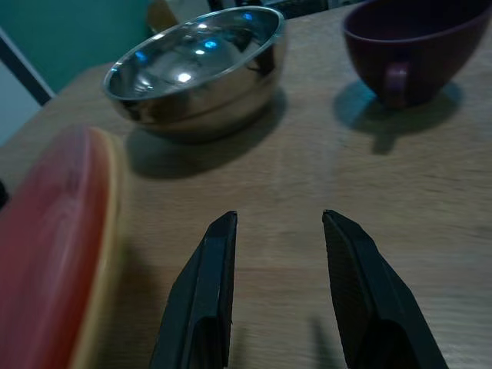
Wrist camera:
The width of the steel bowl is 15.2 cm.
